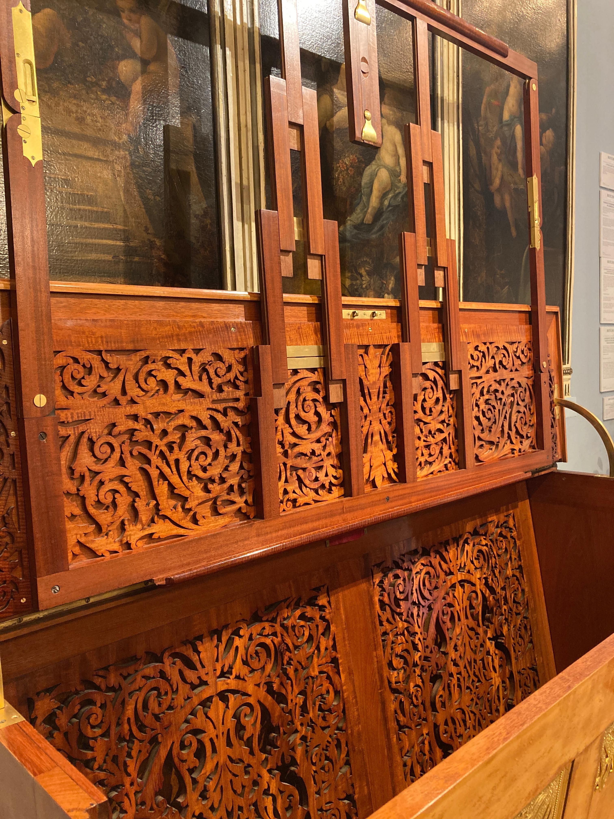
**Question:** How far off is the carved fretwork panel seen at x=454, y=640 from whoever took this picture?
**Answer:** around 1.51 meters

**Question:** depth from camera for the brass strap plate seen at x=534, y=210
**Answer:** around 1.62 meters

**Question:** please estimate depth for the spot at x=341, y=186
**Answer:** around 1.65 meters

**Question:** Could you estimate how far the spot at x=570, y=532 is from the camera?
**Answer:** around 1.67 meters

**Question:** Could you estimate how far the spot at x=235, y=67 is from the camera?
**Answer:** around 1.44 meters

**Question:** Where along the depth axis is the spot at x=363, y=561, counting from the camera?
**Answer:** around 1.39 meters

